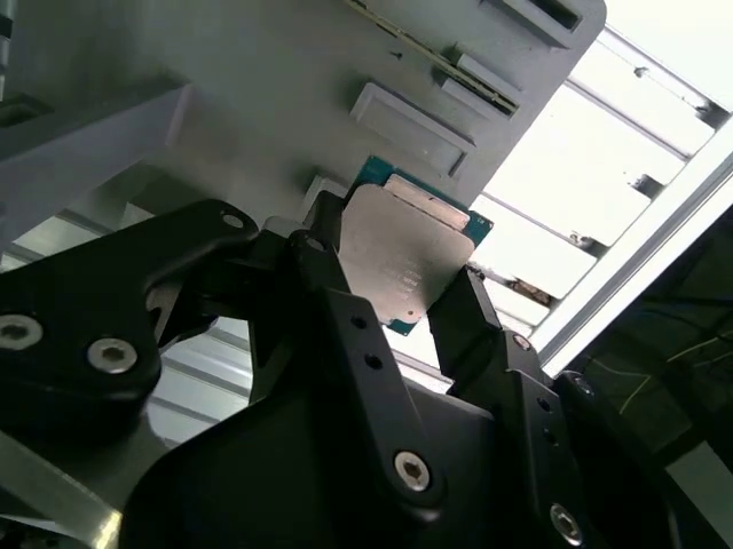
The camera is separated from the spot at pixel (147, 246) by 8.6 centimetres.
As the crow flies, the spot at pixel (306, 78) to the spot at pixel (620, 26) is 13.7 centimetres.
From the camera's viewpoint, the farther of the spot at pixel (708, 270) and the spot at pixel (306, 78) is the spot at pixel (708, 270).
